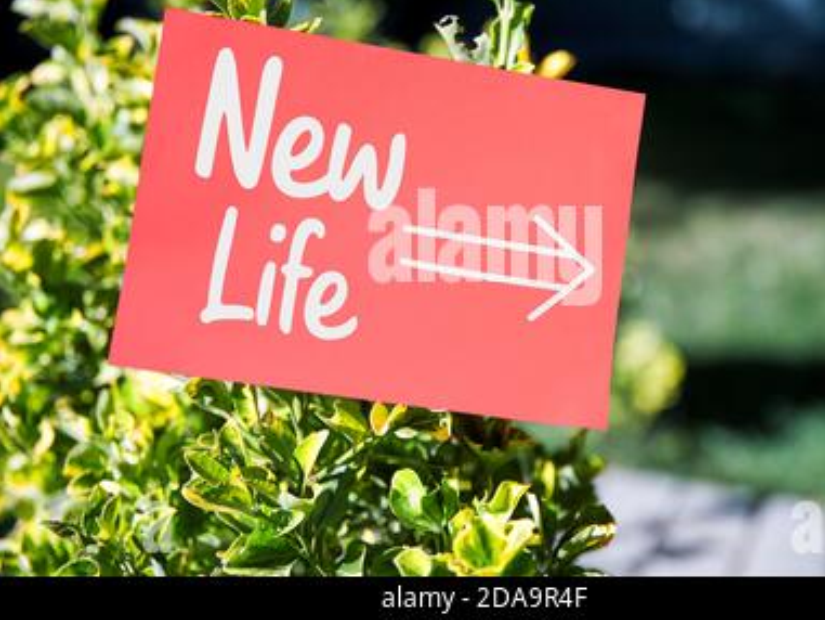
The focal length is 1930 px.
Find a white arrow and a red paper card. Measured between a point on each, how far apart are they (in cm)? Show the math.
White arrow: pixel (509, 246), depth ~ 114.2 cm
Red paper card: pixel (380, 224), depth ~ 114.5 cm
Difference across the image ~ 7.8 cm
Depth difference = 114.5 - 114.2 = 0.3 cm
Distance = sqrt(difference across the image**2 + depth difference**2) = sqrt(7.8**2 + 0.3**2) = 7.8 cm
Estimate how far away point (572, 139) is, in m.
1.153
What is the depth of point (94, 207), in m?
1.453
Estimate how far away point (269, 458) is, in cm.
116.3
